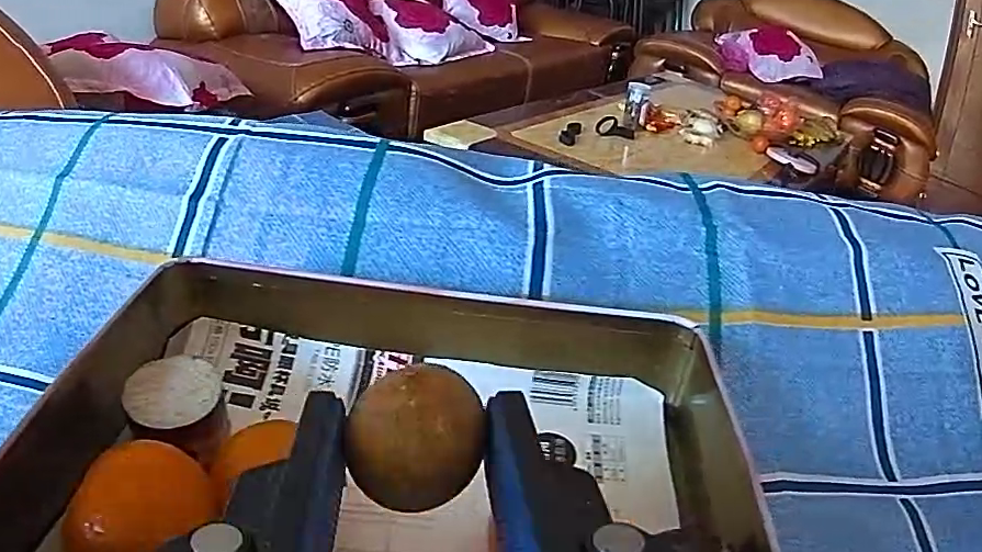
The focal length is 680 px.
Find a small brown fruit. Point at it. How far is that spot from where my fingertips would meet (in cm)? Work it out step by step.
Where the fingertips would meet: pixel (413, 422), depth ≈ 12.9 cm
Small brown fruit: pixel (415, 429), depth ≈ 11.0 cm
Forward = object depth − fingertip depth = 11.0 − 12.9 = -1.9 cm
Right of the fingertips ≈ 0.0 cm
Down from the fingertips ≈ -0.4 cm
Straight-line distance = √(forward² + right² + down²) = √((-1.9)² + 0.0² + (-0.4)²) = 1.9 cm
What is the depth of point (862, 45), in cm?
281.0
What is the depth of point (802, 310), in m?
0.257
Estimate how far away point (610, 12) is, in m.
3.548
